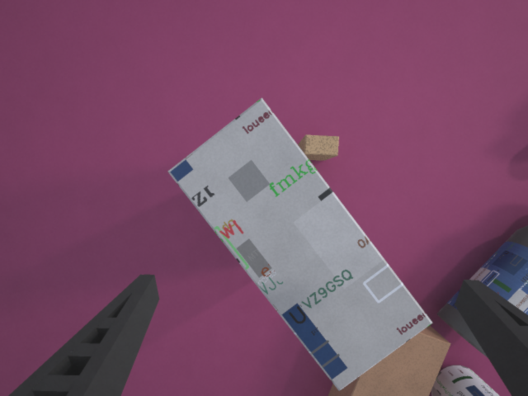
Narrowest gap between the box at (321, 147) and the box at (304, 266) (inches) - 0.9 inches
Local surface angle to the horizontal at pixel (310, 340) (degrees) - 0 degrees
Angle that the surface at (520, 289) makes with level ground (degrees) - 24 degrees
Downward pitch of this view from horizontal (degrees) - 87 degrees
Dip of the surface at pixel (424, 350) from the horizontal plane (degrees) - 0 degrees
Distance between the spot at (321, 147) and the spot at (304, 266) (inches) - 6.5 inches
